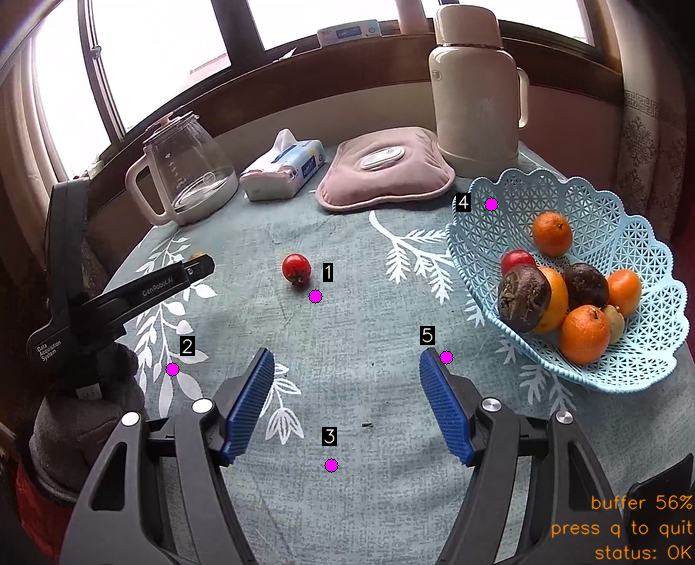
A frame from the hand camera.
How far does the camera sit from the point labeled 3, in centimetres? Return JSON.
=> {"answer_cm": 13.0}
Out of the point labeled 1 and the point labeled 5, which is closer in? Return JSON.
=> {"answer": "point labeled 5"}
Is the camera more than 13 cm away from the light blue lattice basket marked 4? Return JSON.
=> {"answer": true}
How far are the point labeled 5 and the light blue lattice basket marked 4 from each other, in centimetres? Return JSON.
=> {"answer_cm": 14.0}
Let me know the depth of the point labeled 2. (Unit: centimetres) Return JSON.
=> {"answer_cm": 20.5}
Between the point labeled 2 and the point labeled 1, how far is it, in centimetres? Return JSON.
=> {"answer_cm": 15.6}
